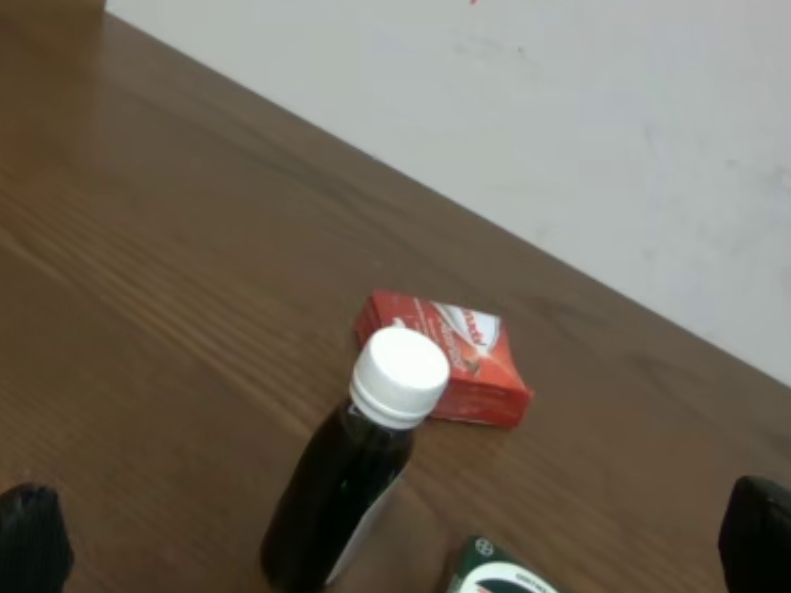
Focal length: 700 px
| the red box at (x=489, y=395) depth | 14.8 in |
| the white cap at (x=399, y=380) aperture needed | 1.1 in |
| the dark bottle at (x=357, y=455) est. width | 1.2 in |
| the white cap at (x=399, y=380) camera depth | 8.5 in |
